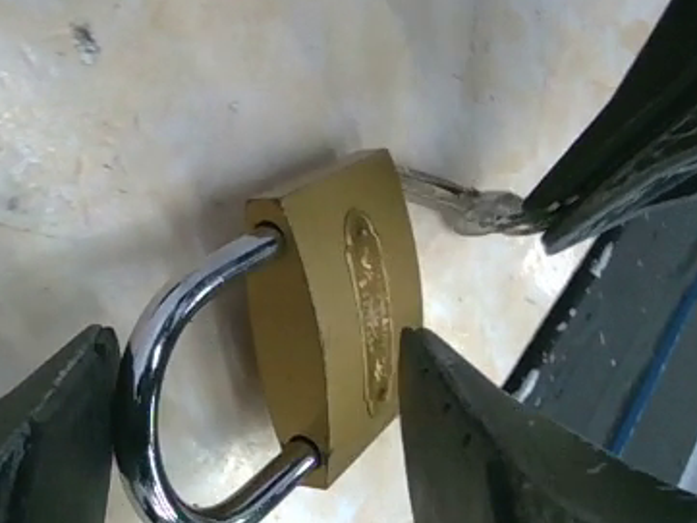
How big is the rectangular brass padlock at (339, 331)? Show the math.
True size ≈ 6.3 cm
Opposite edges: (319, 170), (355, 457)
Apparent size = √((355 − 319)² + (457 − 170)²) = 289 px
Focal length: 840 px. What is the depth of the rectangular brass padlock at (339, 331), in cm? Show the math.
Depth = focal length × true size ÷ apparent size = 840 × 6.3 ÷ 289 = 18.3 cm
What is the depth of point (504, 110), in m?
0.262
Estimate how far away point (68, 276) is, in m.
0.164
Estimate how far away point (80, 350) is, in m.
0.128
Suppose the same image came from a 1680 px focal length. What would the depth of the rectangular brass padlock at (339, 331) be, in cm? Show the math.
Depth = focal length × true size ÷ apparent size = 1680 × 6.3 ÷ 289 = 36.6 cm
